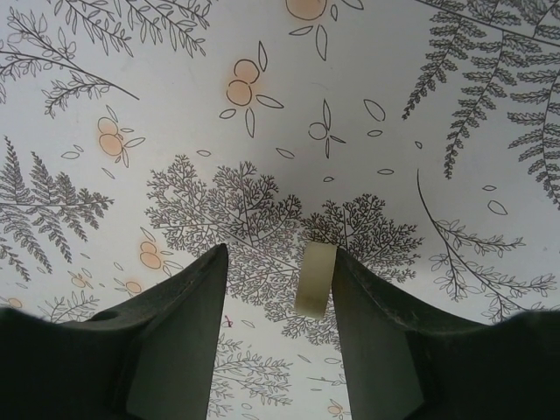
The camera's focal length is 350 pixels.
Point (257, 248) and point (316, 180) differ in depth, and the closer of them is point (316, 180).
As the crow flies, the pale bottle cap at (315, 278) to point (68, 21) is 13 cm.
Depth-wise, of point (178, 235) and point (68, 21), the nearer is point (68, 21).
